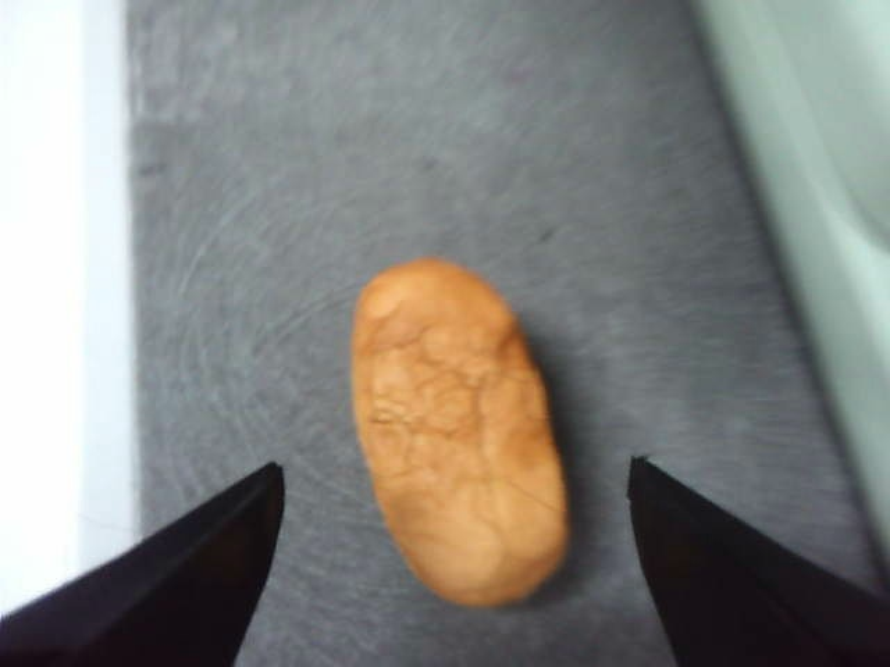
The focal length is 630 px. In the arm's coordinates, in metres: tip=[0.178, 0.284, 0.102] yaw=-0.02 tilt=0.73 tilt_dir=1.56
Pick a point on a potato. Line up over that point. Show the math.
Potato: pixel (459, 432)
Going straight down, the gripper lands at: (459, 497)
Offset right in the picture ≈ 0.001 m
Offset up in the picture ≈ 0.016 m
Picture right, in the arm's axes = (cos(yaw), sin(yaw)) = (cos(-0.02), sin(-0.02)) = (1.000, -0.020)
Picture up, in the arm's axes = (-sin(yaw), cos(yaw)) = (0.020, 1.000)
Move = offset right · picture right + offset up · picture up = 0.001 · (1.000, -0.020) + 0.016 · (0.020, 1.000) = (0.001, 0.016) m
New position = tip + move = (0.178, 0.284) + (0.001, 0.016) = (0.179, 0.300) m
Distance to move = √(0.001² + 0.016²) = 0.016 m
Lined up before moving (within 0.02 m)? 0.016 < 0.02, so yes
